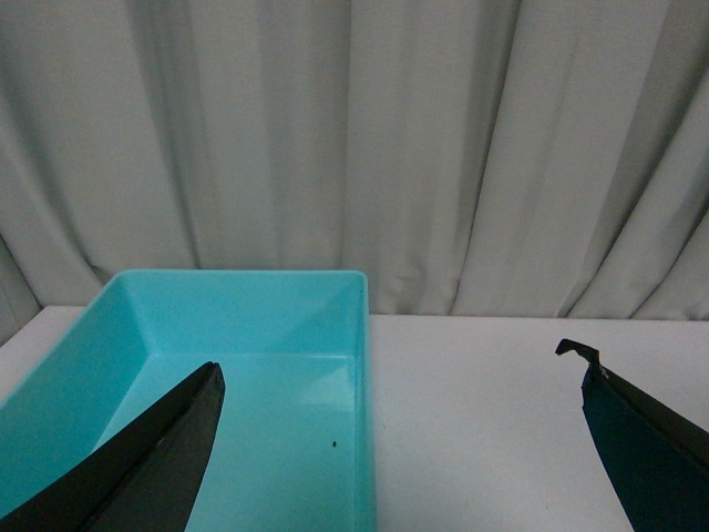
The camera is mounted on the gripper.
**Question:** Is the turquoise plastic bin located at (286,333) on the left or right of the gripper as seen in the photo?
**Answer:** Left

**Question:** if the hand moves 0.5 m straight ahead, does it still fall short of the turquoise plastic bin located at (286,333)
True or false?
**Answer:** False

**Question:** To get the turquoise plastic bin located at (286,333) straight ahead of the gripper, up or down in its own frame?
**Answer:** Down

